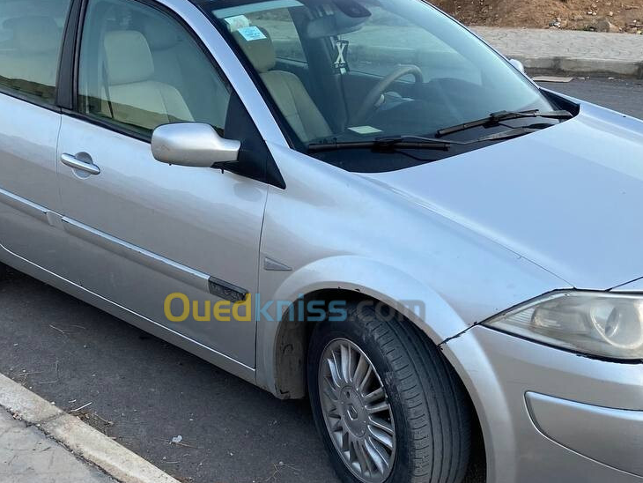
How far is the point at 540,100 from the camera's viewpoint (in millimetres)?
3958

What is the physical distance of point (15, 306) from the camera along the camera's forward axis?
195 inches

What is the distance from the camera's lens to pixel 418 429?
273 cm

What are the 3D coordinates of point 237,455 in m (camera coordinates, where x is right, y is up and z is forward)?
(-0.34, -0.87, 3.43)

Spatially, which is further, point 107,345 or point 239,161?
point 107,345

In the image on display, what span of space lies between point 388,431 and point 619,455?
2.51 ft

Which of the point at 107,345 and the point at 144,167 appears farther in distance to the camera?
the point at 107,345

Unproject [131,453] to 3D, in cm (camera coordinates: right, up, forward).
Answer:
(-74, -83, 329)

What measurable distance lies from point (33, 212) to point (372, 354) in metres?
2.14

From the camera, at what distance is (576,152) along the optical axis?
332cm

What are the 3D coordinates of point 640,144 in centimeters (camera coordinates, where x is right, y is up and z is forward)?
(129, 39, 356)

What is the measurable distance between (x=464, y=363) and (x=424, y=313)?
198mm

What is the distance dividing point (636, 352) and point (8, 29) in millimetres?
3511

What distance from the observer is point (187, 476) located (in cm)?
327

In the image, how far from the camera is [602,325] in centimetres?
249

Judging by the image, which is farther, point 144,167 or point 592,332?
point 144,167

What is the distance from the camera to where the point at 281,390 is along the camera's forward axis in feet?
10.9

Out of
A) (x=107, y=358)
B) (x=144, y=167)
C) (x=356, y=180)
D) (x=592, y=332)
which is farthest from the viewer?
(x=107, y=358)

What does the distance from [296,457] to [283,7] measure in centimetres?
189

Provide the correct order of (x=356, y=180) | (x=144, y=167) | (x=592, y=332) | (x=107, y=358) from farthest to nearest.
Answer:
(x=107, y=358), (x=144, y=167), (x=356, y=180), (x=592, y=332)

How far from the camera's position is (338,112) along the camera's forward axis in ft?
11.1

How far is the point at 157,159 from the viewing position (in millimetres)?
3278
